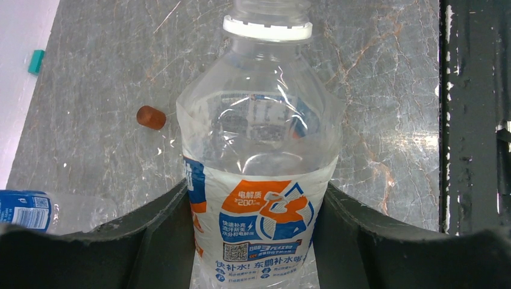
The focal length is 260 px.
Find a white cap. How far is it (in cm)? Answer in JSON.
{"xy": [273, 33], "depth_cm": 7.9}
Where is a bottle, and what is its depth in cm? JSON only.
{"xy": [57, 214], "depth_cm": 30.3}
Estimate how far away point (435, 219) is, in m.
0.249
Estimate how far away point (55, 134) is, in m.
0.472
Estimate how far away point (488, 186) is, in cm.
24.0
